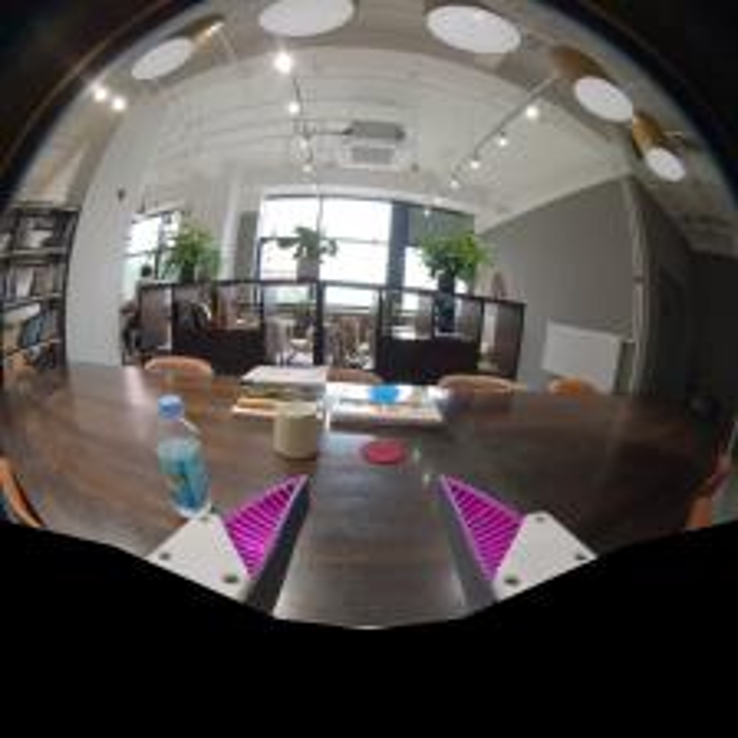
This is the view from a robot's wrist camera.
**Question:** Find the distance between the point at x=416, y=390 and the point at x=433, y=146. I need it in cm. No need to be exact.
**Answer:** 510 cm

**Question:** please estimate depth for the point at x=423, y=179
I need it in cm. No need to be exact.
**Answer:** 520 cm

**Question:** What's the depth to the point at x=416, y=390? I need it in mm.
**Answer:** 906 mm

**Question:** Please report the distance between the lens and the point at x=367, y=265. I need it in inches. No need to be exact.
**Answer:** 238 in

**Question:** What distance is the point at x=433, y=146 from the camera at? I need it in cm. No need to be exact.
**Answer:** 390 cm

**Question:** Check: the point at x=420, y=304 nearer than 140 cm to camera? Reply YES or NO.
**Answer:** NO

